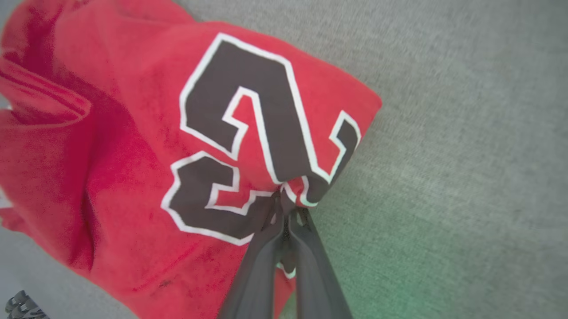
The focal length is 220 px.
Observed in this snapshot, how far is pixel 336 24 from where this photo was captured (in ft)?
0.39

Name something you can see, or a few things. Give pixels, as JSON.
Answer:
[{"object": "printed fabric", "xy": [111, 155]}]

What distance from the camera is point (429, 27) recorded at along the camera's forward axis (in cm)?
11.2

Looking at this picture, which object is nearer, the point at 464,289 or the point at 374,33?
the point at 464,289

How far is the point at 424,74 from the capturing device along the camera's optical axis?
108mm

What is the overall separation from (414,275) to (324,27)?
132 millimetres

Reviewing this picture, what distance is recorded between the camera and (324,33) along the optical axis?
0.12m

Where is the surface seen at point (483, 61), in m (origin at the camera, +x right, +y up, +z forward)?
(0.099, 0.048, 0.105)

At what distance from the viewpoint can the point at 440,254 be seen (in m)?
0.10

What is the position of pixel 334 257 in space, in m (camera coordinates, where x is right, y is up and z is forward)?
(0.024, -0.046, 0.103)

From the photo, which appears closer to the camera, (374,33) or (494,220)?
(494,220)

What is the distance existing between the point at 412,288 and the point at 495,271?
3.6cm

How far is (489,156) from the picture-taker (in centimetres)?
9.8

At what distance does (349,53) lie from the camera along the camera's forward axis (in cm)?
11.6

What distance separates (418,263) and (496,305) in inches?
1.46

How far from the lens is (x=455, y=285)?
9.3 centimetres

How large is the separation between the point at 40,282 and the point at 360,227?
0.21m
